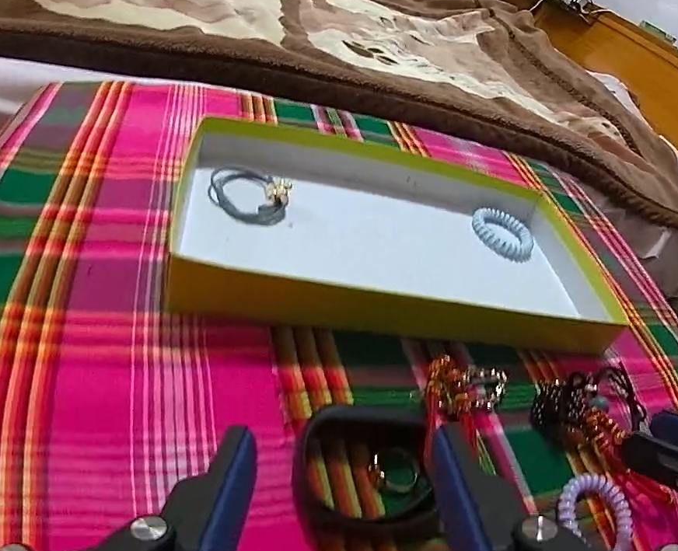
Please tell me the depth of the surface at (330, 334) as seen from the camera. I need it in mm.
231 mm

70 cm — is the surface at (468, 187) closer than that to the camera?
yes

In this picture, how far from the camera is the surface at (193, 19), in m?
0.760 m

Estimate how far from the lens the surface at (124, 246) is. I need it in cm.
23.2 cm

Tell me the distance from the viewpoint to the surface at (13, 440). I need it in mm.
139 mm

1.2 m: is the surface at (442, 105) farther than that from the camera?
no

